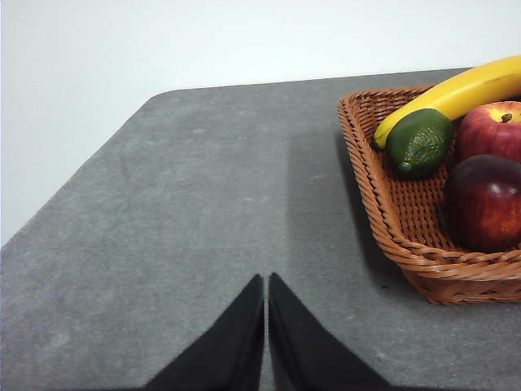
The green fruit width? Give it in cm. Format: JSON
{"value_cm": 5.3}
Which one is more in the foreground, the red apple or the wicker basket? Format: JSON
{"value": "wicker basket"}
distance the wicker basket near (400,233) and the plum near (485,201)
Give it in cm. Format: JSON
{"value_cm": 7.2}
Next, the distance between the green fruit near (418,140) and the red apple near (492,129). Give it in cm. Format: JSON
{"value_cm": 5.6}
